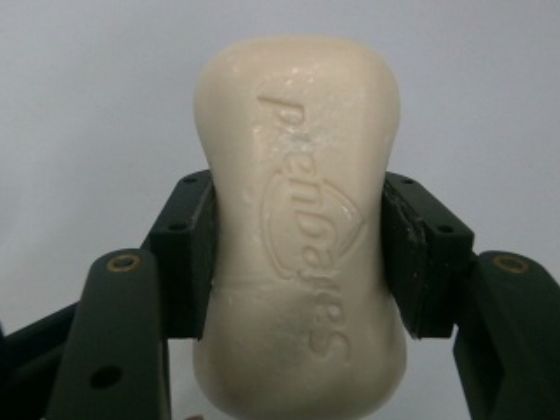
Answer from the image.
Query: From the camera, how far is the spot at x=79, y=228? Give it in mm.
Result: 164 millimetres
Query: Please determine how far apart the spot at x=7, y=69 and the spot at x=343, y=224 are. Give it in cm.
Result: 19.0 centimetres
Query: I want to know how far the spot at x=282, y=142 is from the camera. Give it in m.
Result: 0.073 metres
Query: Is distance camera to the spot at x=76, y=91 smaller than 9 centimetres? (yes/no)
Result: No
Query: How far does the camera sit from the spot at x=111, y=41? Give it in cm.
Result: 18.4 centimetres
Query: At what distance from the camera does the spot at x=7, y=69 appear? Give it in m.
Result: 0.178 metres
